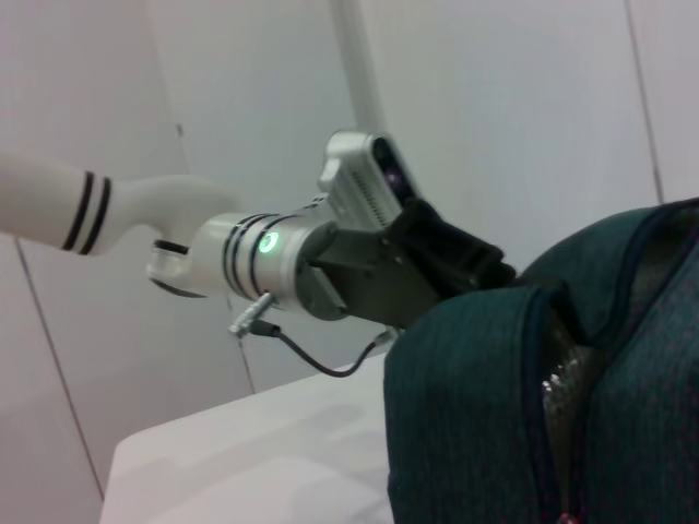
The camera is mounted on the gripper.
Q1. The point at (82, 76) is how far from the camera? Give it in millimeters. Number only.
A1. 1369

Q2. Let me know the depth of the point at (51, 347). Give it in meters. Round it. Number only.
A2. 1.47

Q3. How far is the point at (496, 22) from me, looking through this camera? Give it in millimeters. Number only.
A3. 827

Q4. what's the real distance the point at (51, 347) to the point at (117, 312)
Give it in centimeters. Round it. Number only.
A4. 16

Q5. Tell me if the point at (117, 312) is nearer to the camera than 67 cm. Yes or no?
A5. no

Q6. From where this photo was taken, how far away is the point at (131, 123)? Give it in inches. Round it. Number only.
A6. 55

